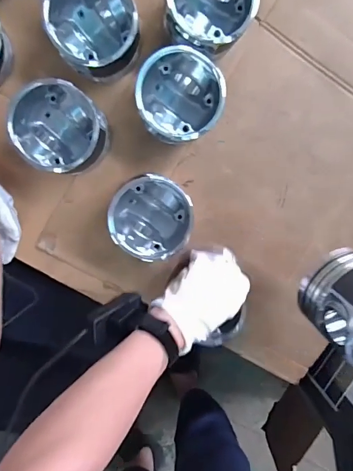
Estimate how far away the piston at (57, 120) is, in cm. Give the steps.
Opposite edges: (6, 125), (108, 125)
Physical size ≈ 14.1 cm
Apparent size = 108 - 6 = 102 px
Focal length ≈ 390 px
Depth = focal length · physical size / apparent size = 390 · 14.1 / 102 = 53.9 cm
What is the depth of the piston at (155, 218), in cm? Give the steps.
Opposite edges: (150, 173), (150, 262)
Physical size ≈ 13.0 cm
Apparent size = 262 - 173 = 89 px
Depth = focal length · physical size / apparent size = 390 · 13.0 / 89 = 57.0 cm
